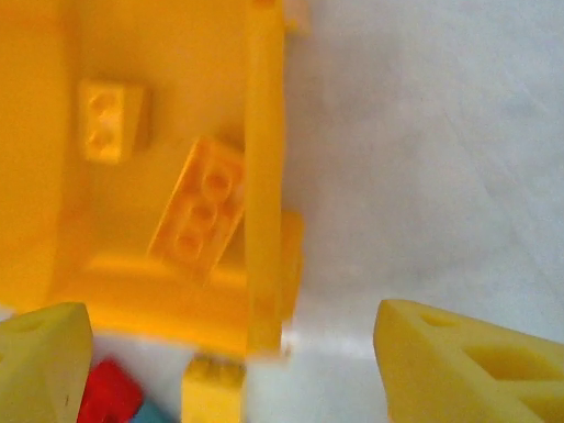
Which way, right or left, would the yellow brick seen at (113, 107) travel in the picture if someone kicked it straight at the yellow lego seen at (213, 383)?

Right.

To make the yellow brick seen at (113, 107) bump the yellow lego seen at (213, 383) by a sideways shove, should the shove go rightward or leftward, as the camera sees it?

Rightward.

